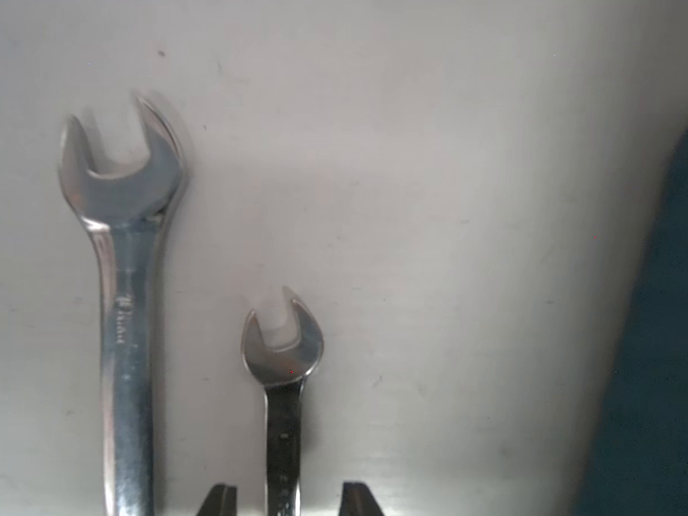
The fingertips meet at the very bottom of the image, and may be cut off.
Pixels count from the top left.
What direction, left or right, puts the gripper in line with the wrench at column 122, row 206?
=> left
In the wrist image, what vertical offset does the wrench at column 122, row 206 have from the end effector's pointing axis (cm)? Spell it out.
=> six centimetres up
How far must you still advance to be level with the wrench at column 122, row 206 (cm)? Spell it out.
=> four centimetres
